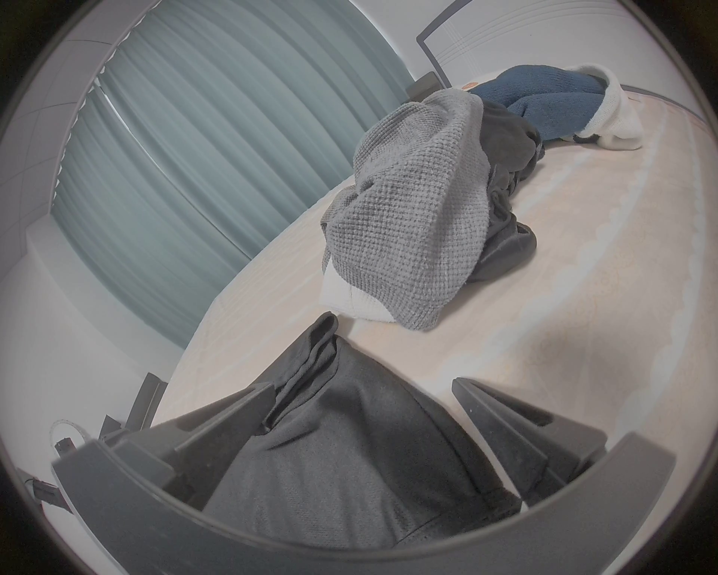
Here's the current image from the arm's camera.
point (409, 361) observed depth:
11 centimetres
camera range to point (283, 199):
119 centimetres
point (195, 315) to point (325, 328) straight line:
216 centimetres
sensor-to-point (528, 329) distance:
8 centimetres
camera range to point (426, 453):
6 centimetres
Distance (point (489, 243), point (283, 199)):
136 centimetres
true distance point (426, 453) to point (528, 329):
8 centimetres
